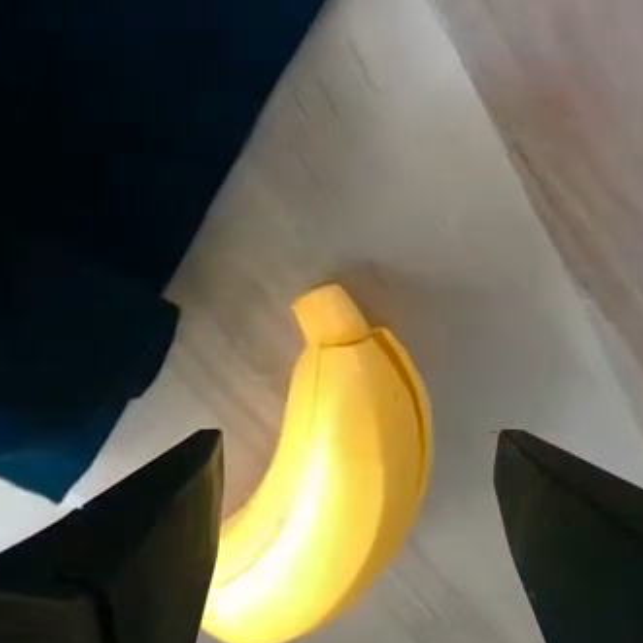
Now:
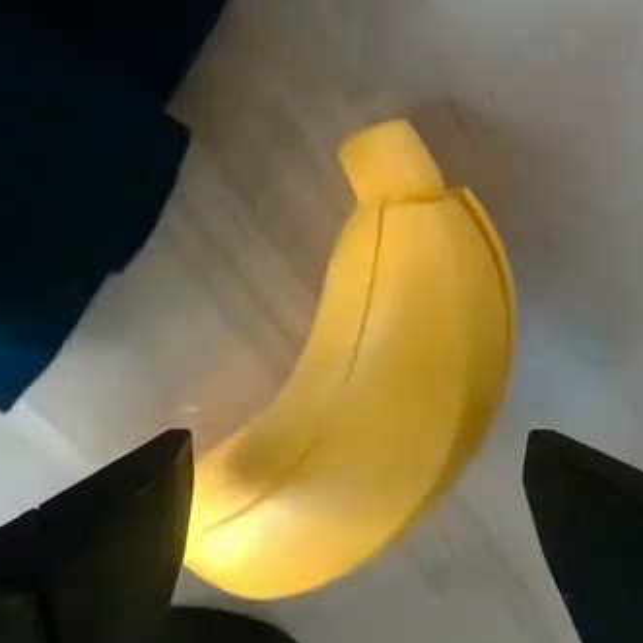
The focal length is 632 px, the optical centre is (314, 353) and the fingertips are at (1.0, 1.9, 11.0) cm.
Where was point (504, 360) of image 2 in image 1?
[420, 454]
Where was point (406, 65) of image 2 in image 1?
[336, 242]
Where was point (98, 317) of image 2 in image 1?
[125, 430]
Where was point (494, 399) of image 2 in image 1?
[416, 483]
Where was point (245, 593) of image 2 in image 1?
out of view
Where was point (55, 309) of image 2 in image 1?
[90, 426]
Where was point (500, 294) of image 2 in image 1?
[412, 405]
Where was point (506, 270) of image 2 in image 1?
[417, 387]
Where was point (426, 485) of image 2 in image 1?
[372, 538]
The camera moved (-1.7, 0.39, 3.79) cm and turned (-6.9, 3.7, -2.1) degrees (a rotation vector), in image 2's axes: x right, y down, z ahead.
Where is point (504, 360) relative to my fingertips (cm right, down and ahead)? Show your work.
Same point in image 1: (420, 454)
Lens distortion: small
With the camera's turn undone = (420, 454) rotated by (6.9, -3.7, 2.1) degrees = (375, 380)
Disparity in x = 375 - 504 = -129 px
Pixels from centre = 375 - 314 = 61 px
Depth = (focal length * move right - pixels from centre * move ahead) / disparity = (632 * (-1.7) - 61 * 3.79) / (-129) = (-1074.4 - 231.19) / (-129) = -1305.59 / (-129) = 10.1 cm
Right of the camera = (x - centre x) * depth / focal length = (504 - 314) * 10.1 / 632 = 3.0 cm
Down from the camera = (y - centre y) * depth / focal length = (360 - 353) * 10.1 / 632 = 0.1 cm
Offset = (right, down, depth) - fingertips = (3.0, 0.1, 10.1) - (1.0, 1.9, 11.0) = (2.0, -1.8, -0.9) cm
If I closed now, would that point be between the fingertips? no
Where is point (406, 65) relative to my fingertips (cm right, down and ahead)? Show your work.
Same point in image 1: (336, 242)
Lens distortion: small
With the camera's turn undone = (336, 242) rotated by (6.9, -3.7, 2.1) degrees = (301, 162)
Disparity in x = 301 - 406 = -105 px
Pixels from centre = 301 - 314 = -13 px
Depth = (focal length * move right - pixels from centre * move ahead) / disparity = (632 * (-1.7) - (-13) * 3.79) / (-105) = (-1074.4 - (-49.27)) / (-105) = -1025.13 / (-105) = 9.8 cm
Right of the camera = (x - centre x) * depth / focal length = (406 - 314) * 9.8 / 632 = 1.4 cm
Down from the camera = (y - centre y) * depth / focal length = (65 - 353) * 9.8 / 632 = -4.5 cm
Offset = (right, down, depth) - fingertips = (1.4, -4.5, 9.8) - (1.0, 1.9, 11.0) = (0.4, -6.4, -1.2) cm
If I closed now, would that point be between the fingertips? no
